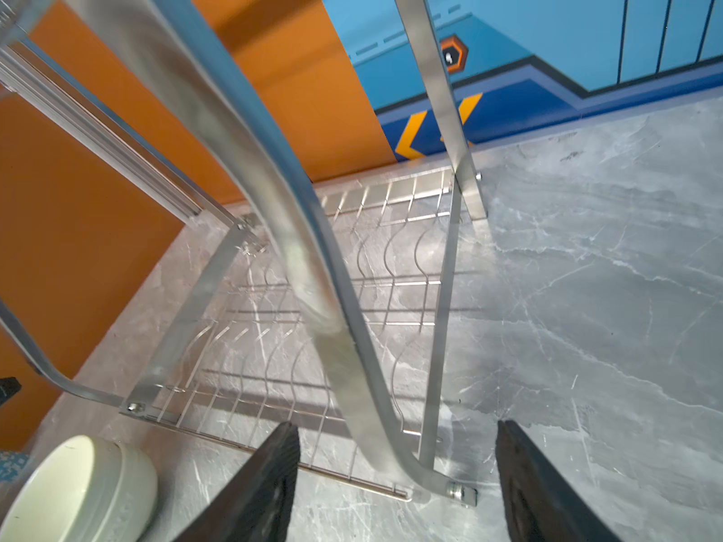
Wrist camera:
The cream-white bowl at pixel x=86, y=497 on the left side of the tool? Format: JSON
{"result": true}
How far ahead along the tool axis is the cream-white bowl at pixel x=86, y=497 from the TCP, in centimetres? Format: JSON
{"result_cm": 10}
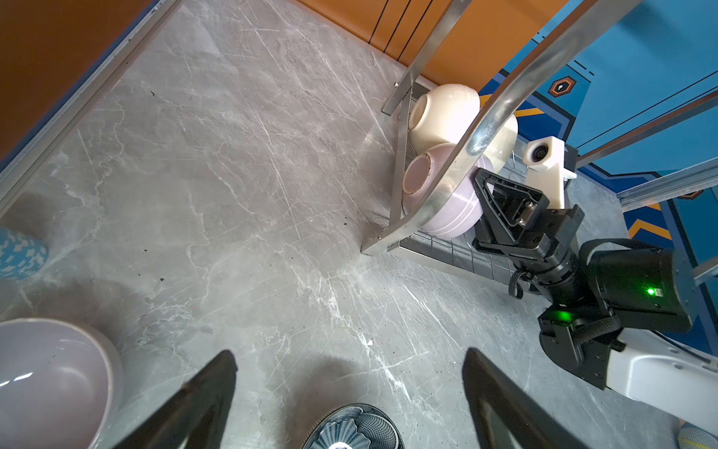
The glossy lilac bowl at pixel x=462, y=211 on the left side of the tool? Format: JSON
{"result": false}
How far ahead along the tool axis is the glossy lilac bowl at pixel x=462, y=211 from the TCP, in centimetres? Format: JSON
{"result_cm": 20}
